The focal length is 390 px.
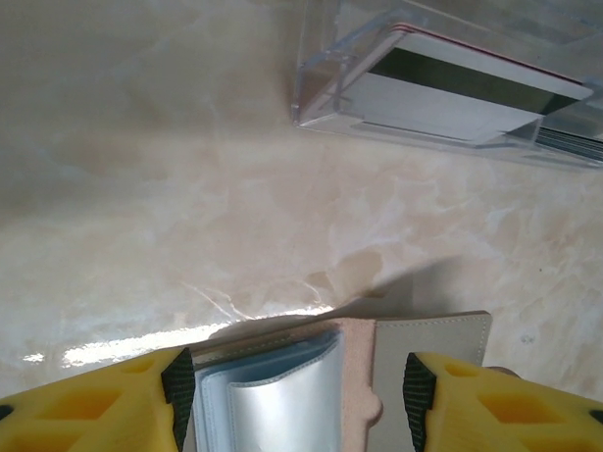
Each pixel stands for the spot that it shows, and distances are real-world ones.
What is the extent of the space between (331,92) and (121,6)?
6.9 centimetres

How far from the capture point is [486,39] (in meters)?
0.178

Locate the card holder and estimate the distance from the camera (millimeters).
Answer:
(323, 383), 177 millimeters

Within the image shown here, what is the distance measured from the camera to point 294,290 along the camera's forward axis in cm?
16.9

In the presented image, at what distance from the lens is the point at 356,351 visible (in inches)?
7.55

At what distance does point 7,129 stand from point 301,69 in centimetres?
9.7

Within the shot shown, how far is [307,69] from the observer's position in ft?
0.475

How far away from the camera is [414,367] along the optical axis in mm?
86

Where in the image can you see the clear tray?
(318, 73)

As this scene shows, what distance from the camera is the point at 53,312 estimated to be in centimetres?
12.9

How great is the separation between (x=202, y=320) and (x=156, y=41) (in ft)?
0.334

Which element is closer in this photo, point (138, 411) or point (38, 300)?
point (138, 411)

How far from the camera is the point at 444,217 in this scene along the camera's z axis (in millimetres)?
196

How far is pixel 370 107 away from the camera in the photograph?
0.442 ft

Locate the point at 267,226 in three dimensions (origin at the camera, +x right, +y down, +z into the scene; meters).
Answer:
(-0.014, 0.000, 0.155)

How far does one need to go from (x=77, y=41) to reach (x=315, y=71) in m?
0.079

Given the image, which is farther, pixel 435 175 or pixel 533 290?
pixel 533 290

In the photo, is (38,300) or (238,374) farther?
(238,374)

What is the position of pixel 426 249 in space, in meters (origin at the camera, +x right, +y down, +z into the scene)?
(0.063, 0.012, 0.196)
